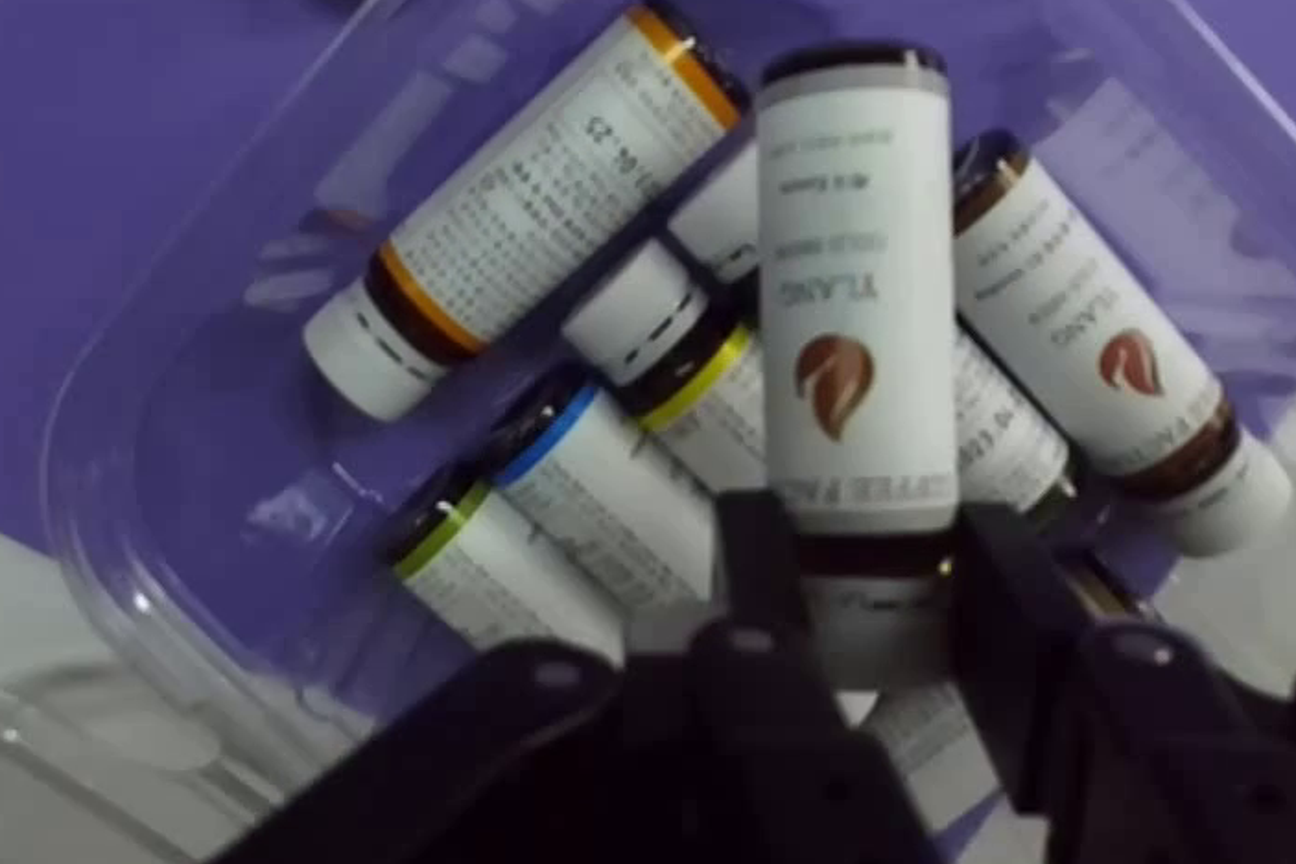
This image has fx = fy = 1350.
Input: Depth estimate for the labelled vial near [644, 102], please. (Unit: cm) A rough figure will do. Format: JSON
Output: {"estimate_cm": 20}
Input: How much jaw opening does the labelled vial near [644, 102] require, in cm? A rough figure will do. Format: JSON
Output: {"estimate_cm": 2}
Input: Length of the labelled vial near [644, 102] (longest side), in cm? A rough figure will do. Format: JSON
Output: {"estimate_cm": 8}
